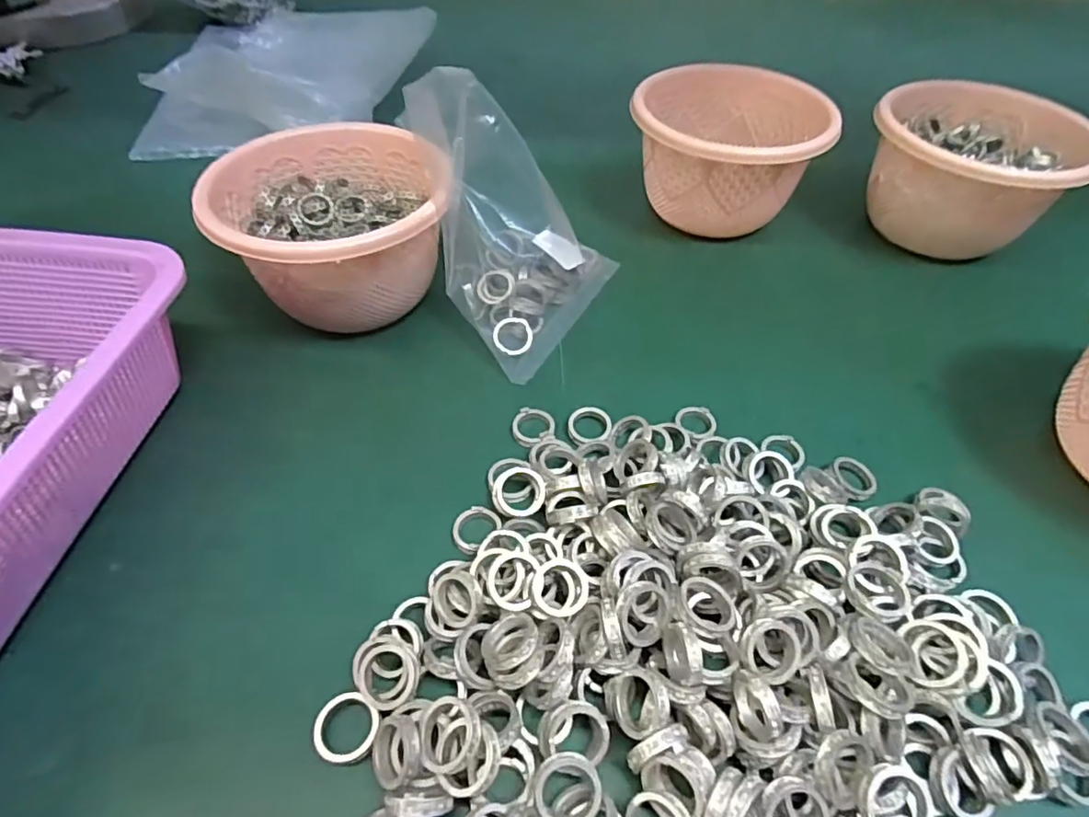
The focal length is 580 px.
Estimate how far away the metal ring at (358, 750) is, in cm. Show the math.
Edge pixels: (346, 691), (346, 764)
Actual span ≈ 2.9 cm
Span in the image = 764 - 691 = 73 px
Distance from the camera = focal length × actual span / span in the image = 580 × 2.9 / 73 = 23.0 cm
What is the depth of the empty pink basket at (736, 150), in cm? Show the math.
Edge pixels: (633, 121), (843, 121)
Actual span ≈ 16.8 cm
Span in the image = 843 - 633 = 210 px
Distance from the camera = focal length × actual span / span in the image = 580 × 16.8 / 210 = 46.4 cm
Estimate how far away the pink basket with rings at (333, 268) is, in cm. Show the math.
Edge pixels: (191, 199), (449, 199)
Actual span ≈ 17.2 cm
Span in the image = 449 - 191 = 258 px
Distance from the camera = focal length × actual span / span in the image = 580 × 17.2 / 258 = 38.7 cm
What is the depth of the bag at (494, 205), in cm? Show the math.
Edge pixels: (403, 88), (576, 321)
Actual span ≈ 18.4 cm
Span in the image = √((576 - 403)² + (321 - 88)²) = 290 px
Distance from the camera = focal length × actual span / span in the image = 580 × 18.4 / 290 = 36.8 cm
